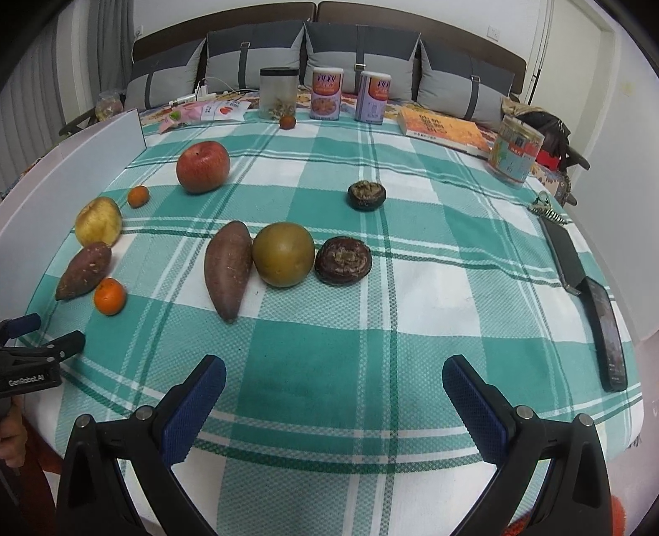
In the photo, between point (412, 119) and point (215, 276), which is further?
point (412, 119)

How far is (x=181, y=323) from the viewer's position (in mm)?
169

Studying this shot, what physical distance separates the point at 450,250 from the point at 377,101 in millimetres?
393

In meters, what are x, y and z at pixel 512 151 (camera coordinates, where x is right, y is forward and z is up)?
(0.334, 0.347, 0.221)

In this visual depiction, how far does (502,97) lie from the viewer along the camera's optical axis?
92.8 centimetres

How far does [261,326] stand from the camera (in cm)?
17.6

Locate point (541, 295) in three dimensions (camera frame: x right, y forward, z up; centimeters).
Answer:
(23.7, 21.4, -2.7)

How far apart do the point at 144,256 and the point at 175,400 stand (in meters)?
0.20

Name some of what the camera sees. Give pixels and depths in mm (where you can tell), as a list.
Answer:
- brownish-green round fruit (284, 254): 174 mm
- book (443, 129): 473 mm
- dark phone (606, 333)
- dark wrinkled fruit (343, 261): 195 mm
- printed tub (513, 150): 344 mm
- jar (278, 94): 450 mm

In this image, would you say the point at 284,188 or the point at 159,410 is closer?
the point at 159,410

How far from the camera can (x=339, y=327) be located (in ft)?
0.59

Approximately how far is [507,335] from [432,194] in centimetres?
20.6

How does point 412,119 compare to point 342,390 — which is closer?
point 342,390

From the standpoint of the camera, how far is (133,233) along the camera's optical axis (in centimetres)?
23.1

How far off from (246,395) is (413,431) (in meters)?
0.11

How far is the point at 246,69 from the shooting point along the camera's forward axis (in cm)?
97.6

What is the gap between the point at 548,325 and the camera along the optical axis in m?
0.19

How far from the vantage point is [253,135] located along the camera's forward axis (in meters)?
0.41
